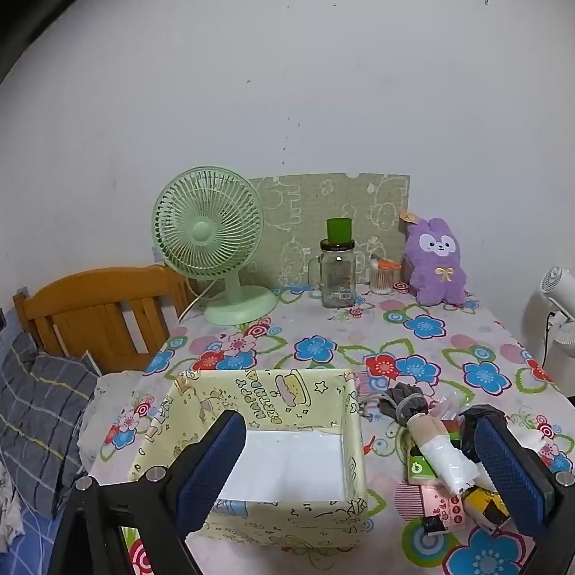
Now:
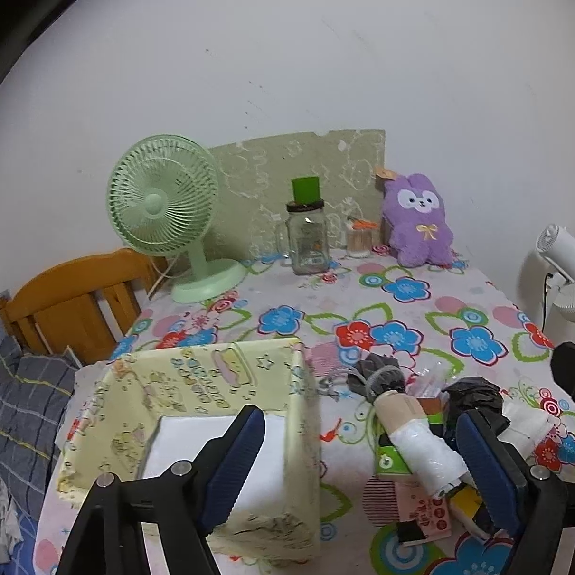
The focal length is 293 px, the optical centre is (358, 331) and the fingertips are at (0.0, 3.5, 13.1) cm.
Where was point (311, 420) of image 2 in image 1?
[361, 435]
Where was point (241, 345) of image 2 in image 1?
[301, 372]
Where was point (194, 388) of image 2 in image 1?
[253, 405]
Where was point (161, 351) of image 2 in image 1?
[222, 371]
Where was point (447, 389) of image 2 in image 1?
[463, 413]
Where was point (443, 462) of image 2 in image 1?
[462, 468]
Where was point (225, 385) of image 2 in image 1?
[282, 404]
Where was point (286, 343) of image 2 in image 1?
[340, 372]
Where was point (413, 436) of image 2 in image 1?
[439, 448]
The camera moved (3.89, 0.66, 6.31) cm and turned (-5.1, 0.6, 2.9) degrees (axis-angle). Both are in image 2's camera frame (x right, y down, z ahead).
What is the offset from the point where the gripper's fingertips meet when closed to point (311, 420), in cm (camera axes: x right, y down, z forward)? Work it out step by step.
In image 1: (361, 435)
Lens distortion: small
Corrected for the turn = (361, 435) rotated by (5.1, -0.6, -2.9) degrees = (362, 406)
Disparity in x = 362 - 311 = 51 px
Pixels from centre = 362 - 358 = 4 px
Depth = (focal length * move right - pixels from centre * move ahead) / disparity = (293 * 3.89 - 4 * 6.31) / 51 = (1139.77 - 25.24) / 51 = 1114.53 / 51 = 21.9 cm
Right of the camera: about -3.7 cm
Down from the camera: about 6.9 cm
Offset = (right, down, depth) - fingertips = (-3.7, 6.9, 21.9) - (0.0, 3.5, 13.1) = (-3.7, 3.4, 8.8) cm
Between the fingers? no
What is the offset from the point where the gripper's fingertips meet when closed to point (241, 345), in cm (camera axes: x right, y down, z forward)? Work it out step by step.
In image 1: (301, 372)
Lens distortion: too large to triangulate
Depth: about 23.0 cm
Right of the camera: about -9.7 cm
Down from the camera: about 1.2 cm
Offset = (right, down, depth) - fingertips = (-9.7, 1.2, 23.0) - (0.0, 3.5, 13.1) = (-9.7, -2.3, 9.9) cm
Between the fingers? no
